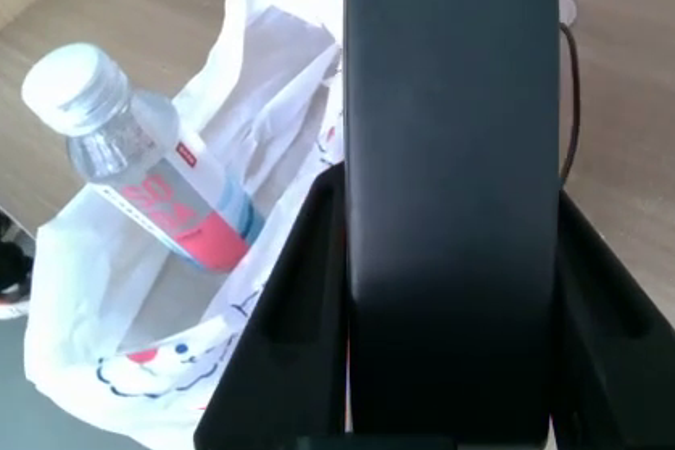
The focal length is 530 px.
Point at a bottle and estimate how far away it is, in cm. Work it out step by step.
Position in the image: (149, 166)
Opposite edges: (104, 195), (179, 120)
Apparent size = sqrt((179 - 104)^2 + (195 - 120)^2) = 106 px
Physical size ≈ 5.2 cm
Distance from the camera = focal length * physical size / apparent size = 530 * 5.2 / 106 = 26.0 cm
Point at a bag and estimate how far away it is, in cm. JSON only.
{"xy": [137, 320], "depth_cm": 38.0}
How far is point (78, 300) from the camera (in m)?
0.32
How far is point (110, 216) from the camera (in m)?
0.38
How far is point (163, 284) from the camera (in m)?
0.39
